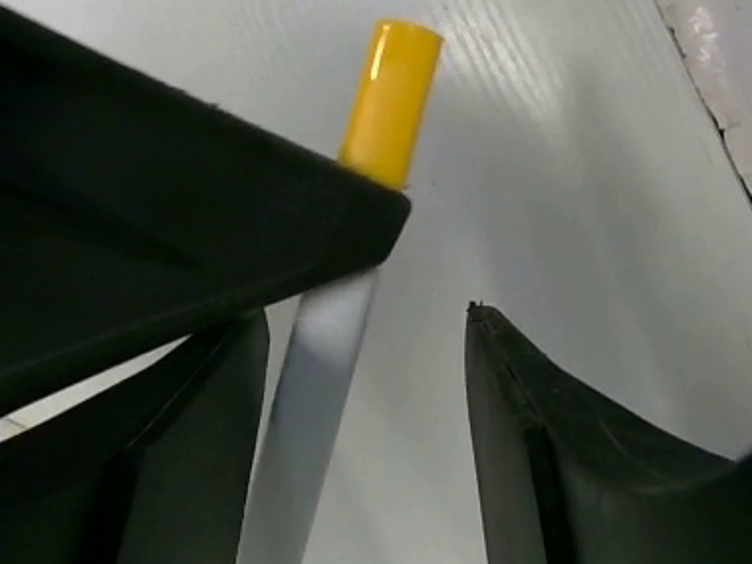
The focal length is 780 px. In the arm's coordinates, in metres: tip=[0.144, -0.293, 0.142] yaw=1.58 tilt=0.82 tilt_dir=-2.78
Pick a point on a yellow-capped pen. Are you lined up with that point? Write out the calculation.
Yellow-capped pen: at (304, 418)
Where the gripper would land if lowered vertically: (359, 322)
Error right in the image ≈ -0.002 m
Error up in the image ≈ -0.012 m
Image right, in the arm's axes = (cos(yaw), sin(yaw)) = (cos(1.58), sin(1.58)) = (-0.009, 1.000)
Image up, in the arm's axes = (-sin(yaw), cos(yaw)) = (-1.000, -0.009)
Move = error right × image right + error up × image up = -0.002 × (-0.009, 1.000) + (-0.012) × (-1.000, -0.009) = (0.012, -0.002) m
New position = tip + move = (0.144, -0.293) + (0.012, -0.002) = (0.156, -0.295) m
Distance to move = √(0.012² + (-0.002)²) = 0.012 m
Lined up (within 0.02 m)? 0.012 < 0.02, so yes
